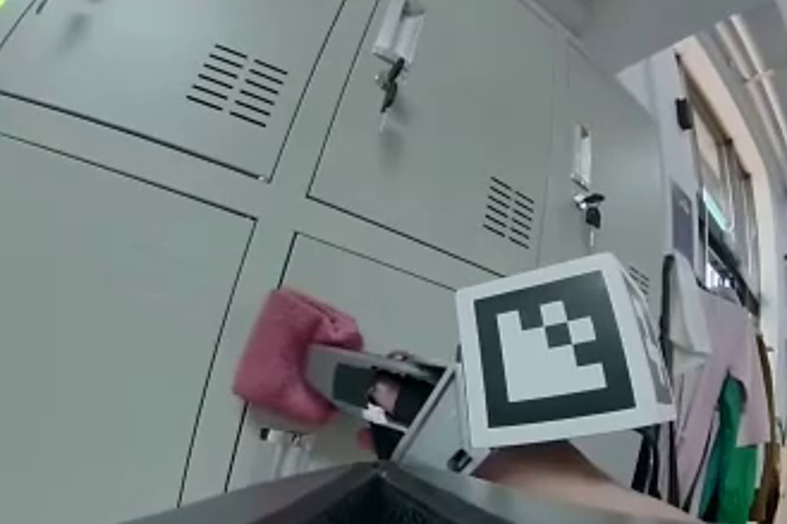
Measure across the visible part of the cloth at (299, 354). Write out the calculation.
Real size ≈ 7.8 cm
Opposite edges: (275, 411), (322, 301)
Size in the image = √((322 - 275)² + (411 - 301)²) = 120 px
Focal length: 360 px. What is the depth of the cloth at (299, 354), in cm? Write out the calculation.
Distance = focal length × real size / size in the image = 360 × 7.8 / 120 = 23.4 cm
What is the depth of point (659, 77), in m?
1.619
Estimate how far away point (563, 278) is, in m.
0.124
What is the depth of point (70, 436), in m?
0.196
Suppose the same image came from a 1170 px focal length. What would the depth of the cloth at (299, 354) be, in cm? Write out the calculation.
Distance = focal length × real size / size in the image = 1170 × 7.8 / 120 = 76.0 cm
